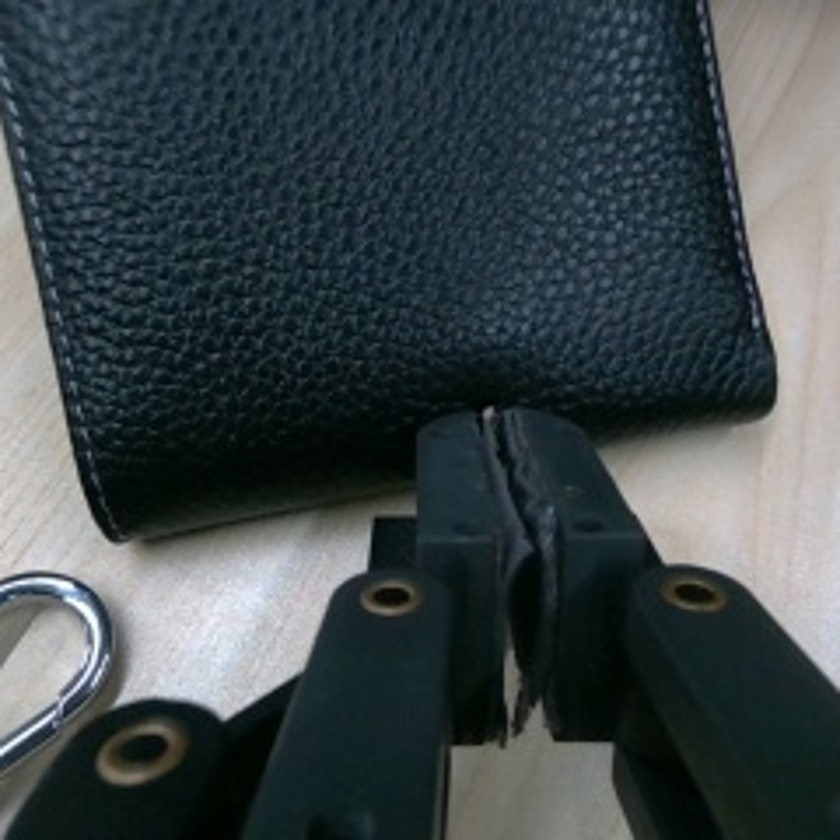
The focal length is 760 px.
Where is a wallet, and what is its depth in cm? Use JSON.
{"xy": [386, 215], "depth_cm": 10.7}
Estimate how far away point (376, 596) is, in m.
0.068
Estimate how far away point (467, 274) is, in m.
0.108
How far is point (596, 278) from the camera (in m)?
0.110
